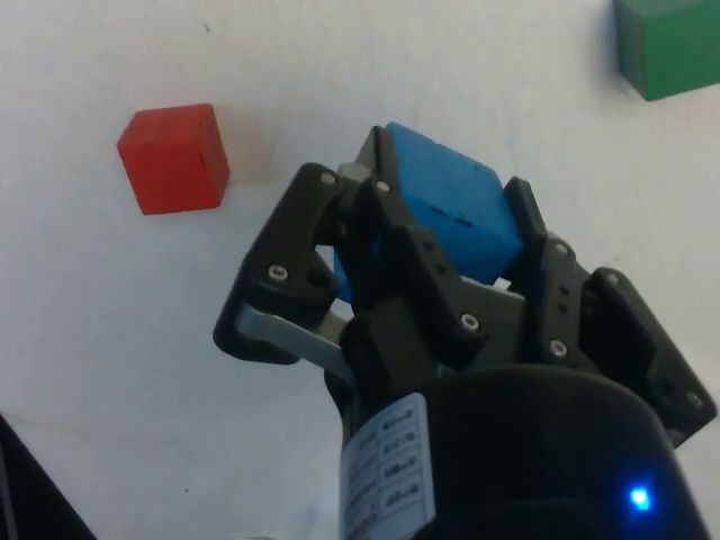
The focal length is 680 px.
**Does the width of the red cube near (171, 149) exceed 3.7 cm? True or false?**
true

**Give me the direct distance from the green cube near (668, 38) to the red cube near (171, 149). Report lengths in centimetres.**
28.2 cm

